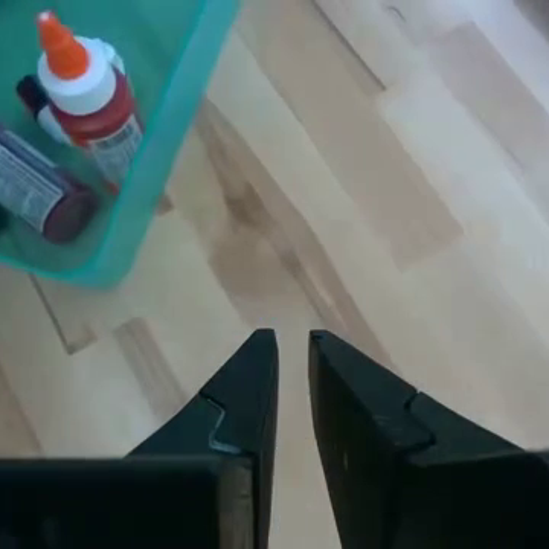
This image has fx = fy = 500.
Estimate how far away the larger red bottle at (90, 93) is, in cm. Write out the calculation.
Physical size ~ 3.3 cm
Opposite edges: (53, 112), (124, 76)
Size in pixels = sqrt((124 - 53)**2 + (112 - 76)**2) = 80 px
Distance = focal length * physical size / size in pixels = 500 * 3.3 / 80 = 20.6 cm
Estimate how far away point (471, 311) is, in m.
0.265
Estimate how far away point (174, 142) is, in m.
0.275
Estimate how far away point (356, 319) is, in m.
0.265
